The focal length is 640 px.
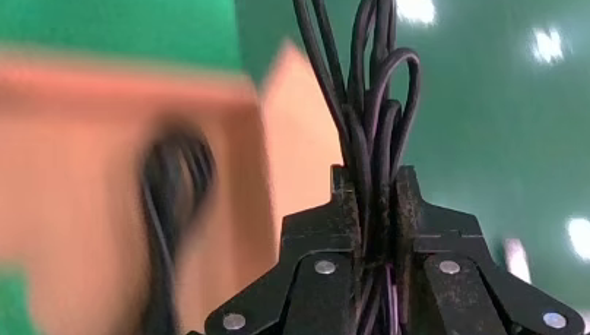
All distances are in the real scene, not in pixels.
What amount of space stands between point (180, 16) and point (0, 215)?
0.671 ft

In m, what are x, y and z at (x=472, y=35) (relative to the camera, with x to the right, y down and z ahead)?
(0.205, -0.152, 0.727)

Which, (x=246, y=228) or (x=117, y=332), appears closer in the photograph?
(x=117, y=332)

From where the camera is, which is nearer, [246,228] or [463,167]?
[246,228]

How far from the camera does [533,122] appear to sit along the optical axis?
2.470 ft

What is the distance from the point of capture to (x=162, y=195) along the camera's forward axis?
0.449 m

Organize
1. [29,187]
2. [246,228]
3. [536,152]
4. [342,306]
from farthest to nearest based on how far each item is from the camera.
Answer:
[536,152] > [246,228] > [29,187] > [342,306]

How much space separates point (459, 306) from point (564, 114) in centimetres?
76.9

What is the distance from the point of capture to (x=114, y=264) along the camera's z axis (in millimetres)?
421

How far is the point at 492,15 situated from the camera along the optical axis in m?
0.763

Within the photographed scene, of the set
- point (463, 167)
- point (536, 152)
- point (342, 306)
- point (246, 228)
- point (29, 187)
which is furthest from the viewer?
point (536, 152)

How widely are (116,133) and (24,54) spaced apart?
77mm

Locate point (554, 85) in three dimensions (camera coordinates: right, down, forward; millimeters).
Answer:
(333, -105, 799)

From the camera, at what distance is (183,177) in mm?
460

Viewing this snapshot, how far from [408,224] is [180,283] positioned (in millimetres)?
333

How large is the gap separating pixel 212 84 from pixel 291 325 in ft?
1.190

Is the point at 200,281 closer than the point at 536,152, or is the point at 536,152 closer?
the point at 200,281

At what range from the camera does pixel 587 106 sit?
830mm

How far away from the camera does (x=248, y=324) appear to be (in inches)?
3.99

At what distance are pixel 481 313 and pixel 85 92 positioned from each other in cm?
36.2

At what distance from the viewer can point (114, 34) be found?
18.47 inches

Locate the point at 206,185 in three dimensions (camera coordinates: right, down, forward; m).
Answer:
(-0.064, 0.013, 0.469)

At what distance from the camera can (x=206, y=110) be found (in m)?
0.469
